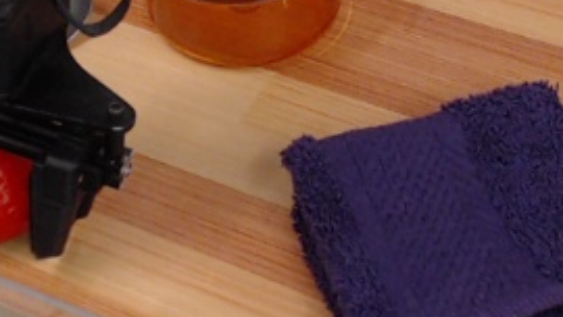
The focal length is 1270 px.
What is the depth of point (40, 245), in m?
0.42
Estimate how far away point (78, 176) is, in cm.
39.7
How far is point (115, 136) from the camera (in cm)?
39.1
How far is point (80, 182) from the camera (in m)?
0.40
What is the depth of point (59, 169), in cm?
39.1
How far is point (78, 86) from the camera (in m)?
0.40
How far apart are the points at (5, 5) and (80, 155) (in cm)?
5.9
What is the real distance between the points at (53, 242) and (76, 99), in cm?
5.4
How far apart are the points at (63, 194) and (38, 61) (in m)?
0.04
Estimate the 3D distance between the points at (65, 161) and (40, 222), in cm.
3.0
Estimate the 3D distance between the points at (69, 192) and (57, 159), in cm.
1.2
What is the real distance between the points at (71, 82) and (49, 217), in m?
0.04
